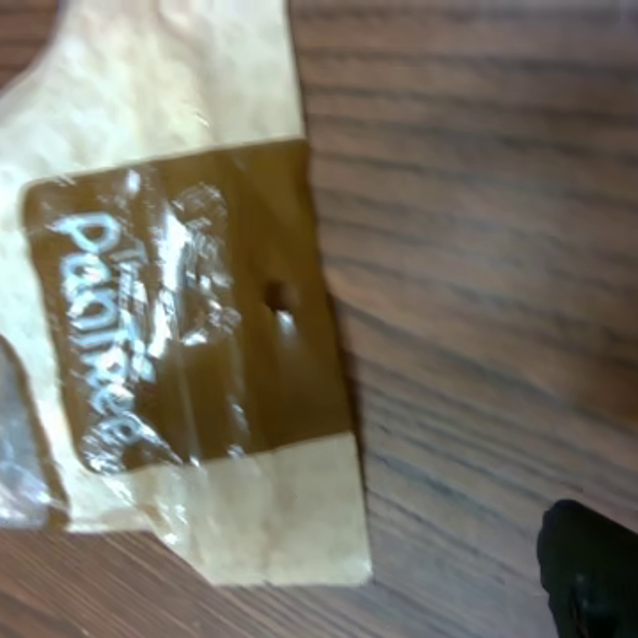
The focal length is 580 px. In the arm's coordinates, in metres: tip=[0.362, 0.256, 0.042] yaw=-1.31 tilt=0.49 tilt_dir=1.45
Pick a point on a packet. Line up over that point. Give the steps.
Packet: pixel (103, 224)
Spot straight below the gripper: (357, 417)
Error right in the image: about -0.053 m
Error up in the image: about 0.045 m
Image right, in the arm's axes = (cos(yaw), sin(yaw)) = (cos(-1.31), sin(-1.31)) = (0.258, -0.966)
Image up, in the arm's axes = (-sin(yaw), cos(yaw)) = (0.966, 0.258)
Move = error right * image right + error up * image up = -0.053 * (0.258, -0.966) + 0.045 * (0.966, 0.258) = (0.030, 0.063) m
Target = tip + move = (0.362, 0.256) + (0.030, 0.063) = (0.392, 0.319) m
Length of the move = sqrt(0.030^2 + 0.063^2) = 0.070 m
Lined up to begin with (within 0.02 m)? 0.070 >= 0.02, so no
